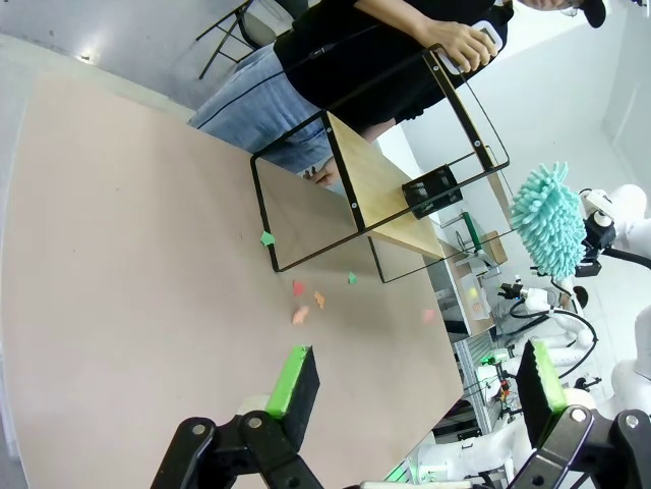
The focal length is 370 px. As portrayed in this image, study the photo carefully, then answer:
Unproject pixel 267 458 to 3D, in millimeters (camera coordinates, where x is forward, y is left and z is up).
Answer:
(82, 15, -52)

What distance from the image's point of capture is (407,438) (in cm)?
70.0

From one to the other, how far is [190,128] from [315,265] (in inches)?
12.83

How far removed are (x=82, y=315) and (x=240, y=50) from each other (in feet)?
8.262

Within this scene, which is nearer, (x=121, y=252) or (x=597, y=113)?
(x=121, y=252)

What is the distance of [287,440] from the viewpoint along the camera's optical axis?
0.088 metres

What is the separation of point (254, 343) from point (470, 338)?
1767 mm

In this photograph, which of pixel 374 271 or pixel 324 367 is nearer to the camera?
pixel 324 367

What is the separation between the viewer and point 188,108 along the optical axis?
169.6 cm

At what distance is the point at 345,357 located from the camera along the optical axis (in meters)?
0.636

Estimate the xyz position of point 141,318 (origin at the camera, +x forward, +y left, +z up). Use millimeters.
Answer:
(337, 185, -69)

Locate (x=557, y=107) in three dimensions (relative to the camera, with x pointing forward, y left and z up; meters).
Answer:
(2.418, -1.888, 1.154)

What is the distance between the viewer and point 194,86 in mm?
1827

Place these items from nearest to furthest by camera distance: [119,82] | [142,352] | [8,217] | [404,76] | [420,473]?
[8,217] → [142,352] → [404,76] → [420,473] → [119,82]

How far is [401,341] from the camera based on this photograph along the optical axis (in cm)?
86.9

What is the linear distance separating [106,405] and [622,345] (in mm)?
3446

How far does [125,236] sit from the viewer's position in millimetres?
355

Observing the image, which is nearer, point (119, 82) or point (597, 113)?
point (119, 82)

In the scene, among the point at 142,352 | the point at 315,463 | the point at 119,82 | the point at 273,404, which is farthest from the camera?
the point at 119,82

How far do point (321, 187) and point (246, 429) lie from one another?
0.753 meters

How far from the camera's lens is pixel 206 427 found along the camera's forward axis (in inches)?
3.59

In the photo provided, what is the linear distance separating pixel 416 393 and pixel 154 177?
0.732 m

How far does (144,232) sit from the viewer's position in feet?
1.250
